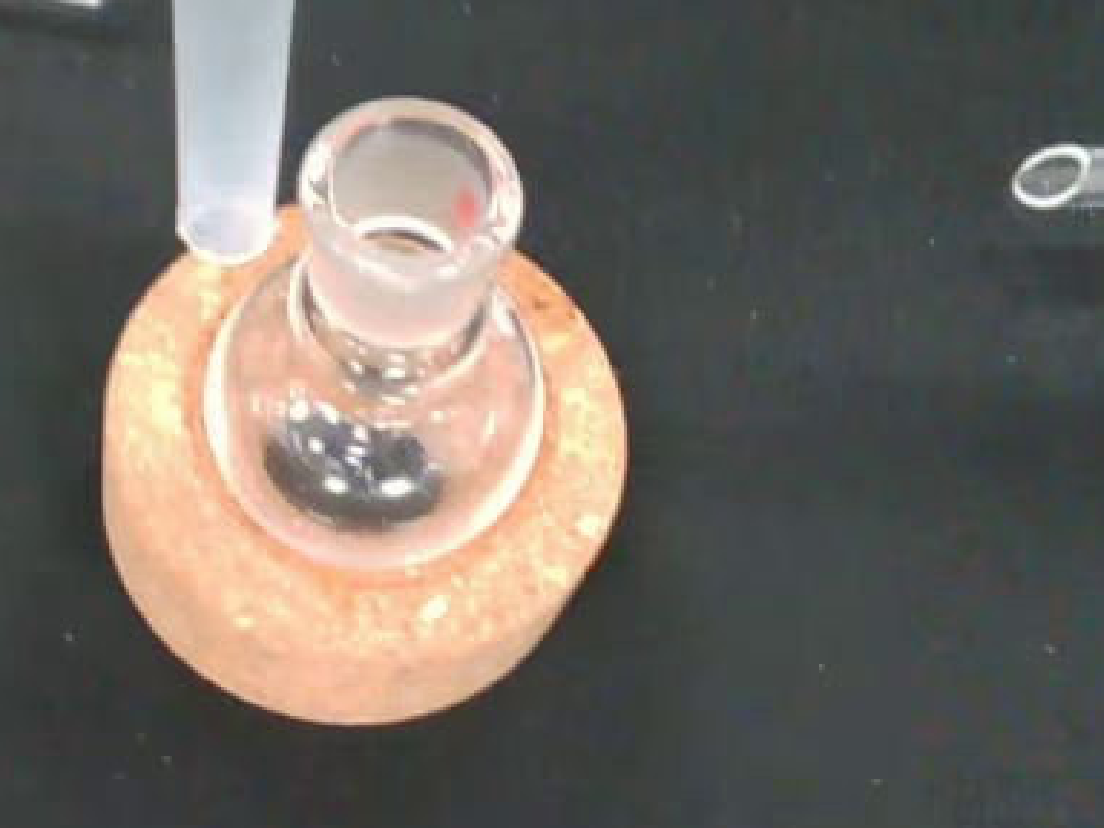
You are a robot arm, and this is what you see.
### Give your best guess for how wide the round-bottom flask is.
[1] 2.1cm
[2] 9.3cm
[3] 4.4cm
3

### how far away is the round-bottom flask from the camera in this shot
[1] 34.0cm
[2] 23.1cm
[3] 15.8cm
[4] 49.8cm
2

